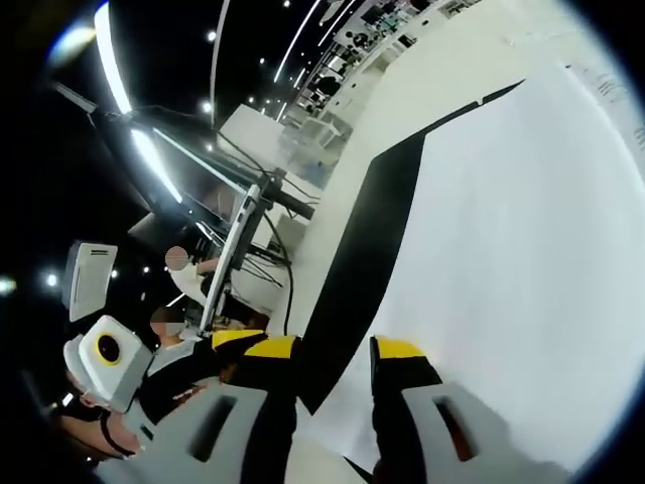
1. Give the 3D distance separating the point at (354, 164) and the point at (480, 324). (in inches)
Around 13.1 in
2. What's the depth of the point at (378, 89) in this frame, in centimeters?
Around 52.1 cm
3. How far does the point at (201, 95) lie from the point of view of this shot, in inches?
Around 94.9 in
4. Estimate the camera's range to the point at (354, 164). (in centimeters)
Around 35.5 cm
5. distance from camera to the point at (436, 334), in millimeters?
Around 96 mm
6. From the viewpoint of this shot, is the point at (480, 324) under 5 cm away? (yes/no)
No
